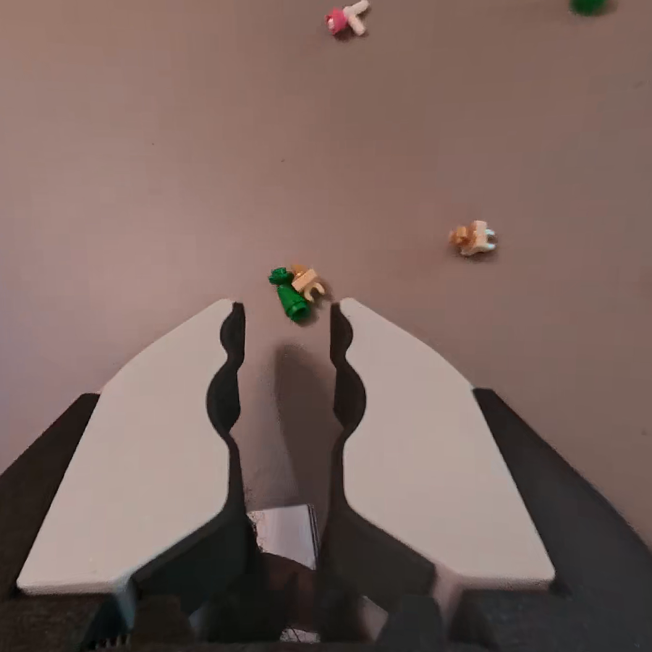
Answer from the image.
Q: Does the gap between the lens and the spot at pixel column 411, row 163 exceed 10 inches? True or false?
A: false
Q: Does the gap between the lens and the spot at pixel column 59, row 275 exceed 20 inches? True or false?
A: false
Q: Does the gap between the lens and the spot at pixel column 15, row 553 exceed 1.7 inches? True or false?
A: true
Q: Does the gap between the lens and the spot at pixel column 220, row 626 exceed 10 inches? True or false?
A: false
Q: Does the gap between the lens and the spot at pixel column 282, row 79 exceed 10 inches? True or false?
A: false
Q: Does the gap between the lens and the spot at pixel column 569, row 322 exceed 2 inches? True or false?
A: true
